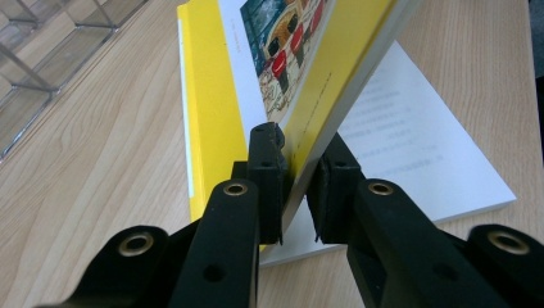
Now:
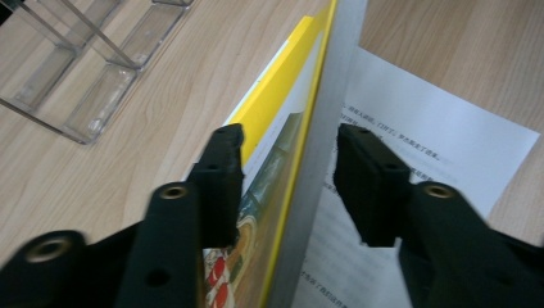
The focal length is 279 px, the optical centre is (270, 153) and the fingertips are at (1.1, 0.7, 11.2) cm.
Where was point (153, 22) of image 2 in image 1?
[76, 44]
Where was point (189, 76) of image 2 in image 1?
[117, 96]
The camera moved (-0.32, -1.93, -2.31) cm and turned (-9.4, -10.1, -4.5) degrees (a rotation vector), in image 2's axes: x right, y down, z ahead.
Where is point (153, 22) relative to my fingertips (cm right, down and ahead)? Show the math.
Same point in image 1: (76, 44)
Lens distortion: small
Without the rotation = (76, 44) rotated by (9.4, 10.1, 4.5) degrees = (140, -12)
Disparity in y = -12 - 22 = -34 px
Pixels from centre = -12 - 153 = -165 px
Depth = (focal length * move down - pixels from centre * move ahead) / disparity = (279 * (-1.93) - (-165) * (-2.31)) / (-34) = (-538.47 - 381.15) / (-34) = -919.62 / (-34) = 27.0 cm
Right of the camera: about -11.5 cm
Down from the camera: about -12.8 cm
Offset = (right, down, depth) - fingertips = (-11.5, -12.8, 27.0) - (1.1, 0.7, 11.2) = (-12.6, -13.5, 15.8) cm
Between the fingers? no
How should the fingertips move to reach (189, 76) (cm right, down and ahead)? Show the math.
Same point in image 1: (117, 96)
Lens distortion: small
Without the rotation = (117, 96) rotated by (9.4, 10.1, 4.5) degrees = (177, 43)
Disparity in y = 43 - 76 = -33 px
Pixels from centre = 43 - 153 = -110 px
Depth = (focal length * move down - pixels from centre * move ahead) / disparity = (279 * (-1.93) - (-110) * (-2.31)) / (-33) = (-538.47 - 254.1) / (-33) = -792.57 / (-33) = 24.0 cm
Right of the camera = (x - centre x) * depth / focal length = (189 - 270) * 24.0 / 279 = -7.0 cm
Down from the camera = (y - centre y) * depth / focal length = (76 - 153) * 24.0 / 279 = -6.6 cm
Offset = (right, down, depth) - fingertips = (-7.0, -6.6, 24.0) - (1.1, 0.7, 11.2) = (-8.1, -7.3, 12.8) cm
Between the fingers? no
